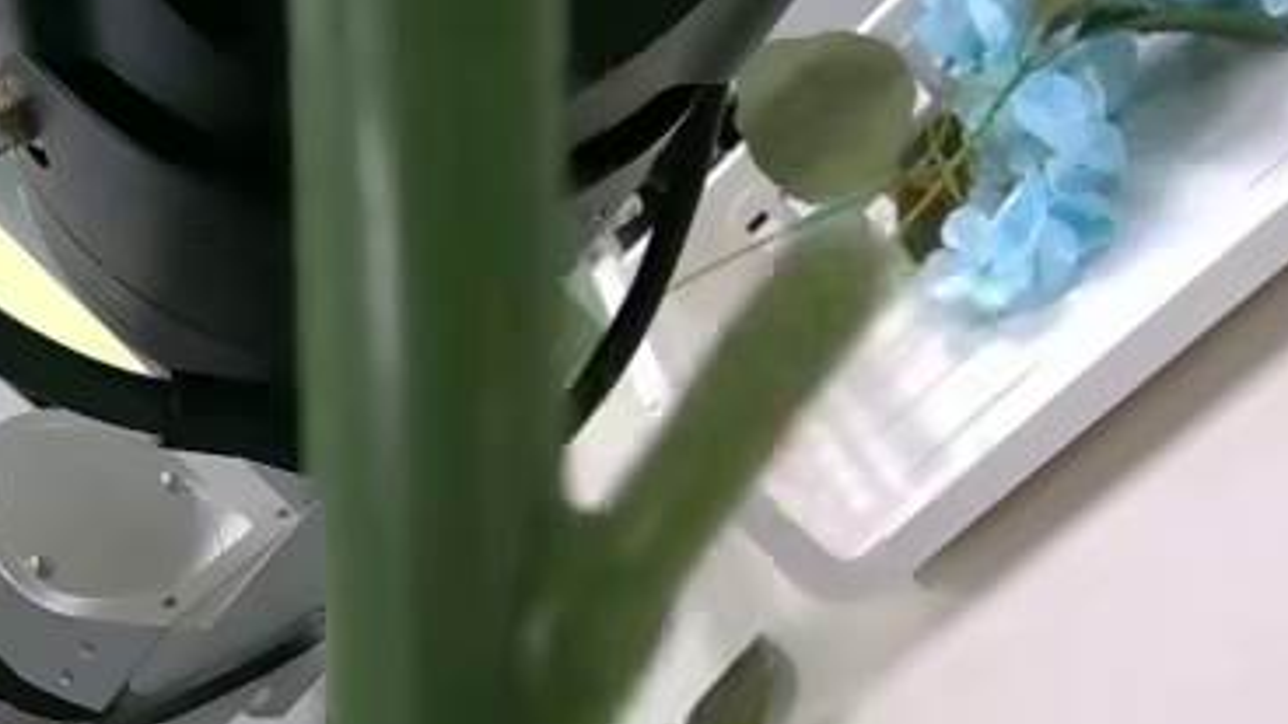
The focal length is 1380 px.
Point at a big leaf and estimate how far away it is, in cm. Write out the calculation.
Pixel: (817, 117)
Edges: (740, 117), (908, 117)
Apparent size = 908 - 740 = 168 px
Physical size ≈ 8.4 cm
Distance from the camera = focal length × physical size / apparent size = 1380 × 8.4 / 168 = 69.0 cm
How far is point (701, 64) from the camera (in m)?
0.133
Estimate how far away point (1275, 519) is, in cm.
44.5
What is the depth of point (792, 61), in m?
0.700
